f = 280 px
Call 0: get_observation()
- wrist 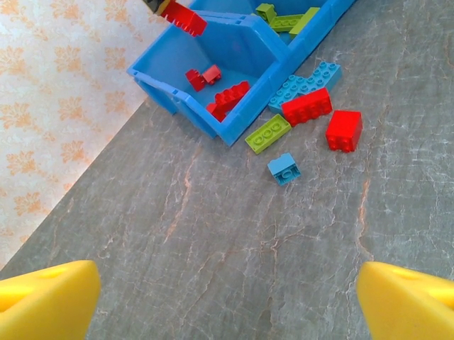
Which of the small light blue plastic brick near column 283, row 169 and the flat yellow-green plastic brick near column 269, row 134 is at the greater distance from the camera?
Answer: the flat yellow-green plastic brick
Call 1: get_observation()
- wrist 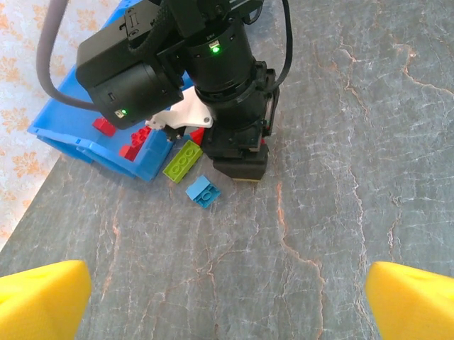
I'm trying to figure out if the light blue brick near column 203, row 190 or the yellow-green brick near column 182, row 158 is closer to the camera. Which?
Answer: the light blue brick
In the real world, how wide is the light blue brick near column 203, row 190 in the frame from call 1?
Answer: 1.5 inches
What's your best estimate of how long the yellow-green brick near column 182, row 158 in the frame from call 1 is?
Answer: 2.6 inches
